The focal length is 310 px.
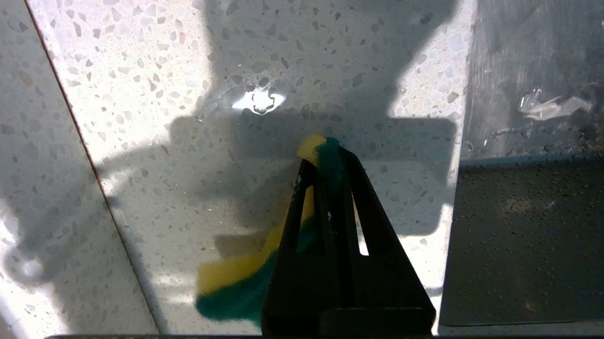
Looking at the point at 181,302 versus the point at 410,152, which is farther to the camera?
the point at 181,302

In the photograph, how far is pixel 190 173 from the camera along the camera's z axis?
0.135 meters

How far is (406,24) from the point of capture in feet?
0.356

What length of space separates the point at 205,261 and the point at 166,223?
0.088 feet

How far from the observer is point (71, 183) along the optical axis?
123 millimetres

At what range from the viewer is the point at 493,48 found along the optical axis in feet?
0.980

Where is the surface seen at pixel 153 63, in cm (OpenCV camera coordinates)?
(-5.7, -4.3, 11.7)

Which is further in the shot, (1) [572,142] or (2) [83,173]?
(1) [572,142]

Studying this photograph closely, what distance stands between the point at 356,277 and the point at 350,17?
3.41 inches

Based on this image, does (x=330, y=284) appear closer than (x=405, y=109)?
Yes

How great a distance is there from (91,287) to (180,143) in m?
0.071

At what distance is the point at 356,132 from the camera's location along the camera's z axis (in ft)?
0.409

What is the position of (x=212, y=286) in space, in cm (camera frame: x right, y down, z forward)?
(-4.6, 5.8, 15.9)

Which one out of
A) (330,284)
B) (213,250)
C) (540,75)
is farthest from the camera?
(540,75)

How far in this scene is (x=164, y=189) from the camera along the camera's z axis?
13.9 centimetres

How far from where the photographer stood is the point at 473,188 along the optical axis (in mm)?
349

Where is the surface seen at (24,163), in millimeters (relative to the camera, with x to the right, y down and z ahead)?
(-94, -4, 104)

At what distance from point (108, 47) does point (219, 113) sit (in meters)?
0.047

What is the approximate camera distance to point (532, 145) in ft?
1.105

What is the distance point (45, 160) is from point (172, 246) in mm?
64

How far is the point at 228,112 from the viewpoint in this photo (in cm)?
12.4

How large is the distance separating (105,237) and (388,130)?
0.437 feet

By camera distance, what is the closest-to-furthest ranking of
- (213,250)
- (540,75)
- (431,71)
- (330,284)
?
(330,284) < (431,71) < (213,250) < (540,75)
